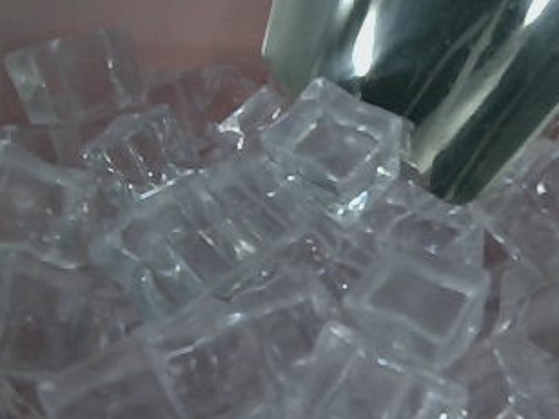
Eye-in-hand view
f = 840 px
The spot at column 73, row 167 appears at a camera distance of 22.8 cm.
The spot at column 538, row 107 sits 19.3 cm from the camera.
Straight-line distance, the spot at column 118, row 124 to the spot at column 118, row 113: 0.9 cm.
